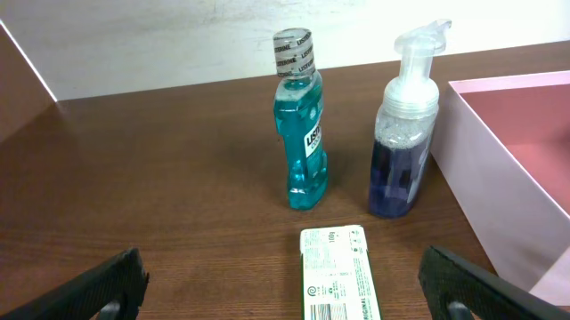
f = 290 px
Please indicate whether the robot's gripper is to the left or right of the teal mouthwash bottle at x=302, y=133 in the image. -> Left
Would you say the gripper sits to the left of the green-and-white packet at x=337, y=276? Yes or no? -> Yes
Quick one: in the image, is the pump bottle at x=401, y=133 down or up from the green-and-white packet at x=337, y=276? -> Up
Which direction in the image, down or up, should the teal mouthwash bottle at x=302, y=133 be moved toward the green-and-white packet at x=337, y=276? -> Down
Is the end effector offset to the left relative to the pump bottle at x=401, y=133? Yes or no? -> Yes
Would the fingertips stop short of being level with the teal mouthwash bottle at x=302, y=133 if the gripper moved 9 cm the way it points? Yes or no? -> Yes
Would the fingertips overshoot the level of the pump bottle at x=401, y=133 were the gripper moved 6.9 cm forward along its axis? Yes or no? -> No
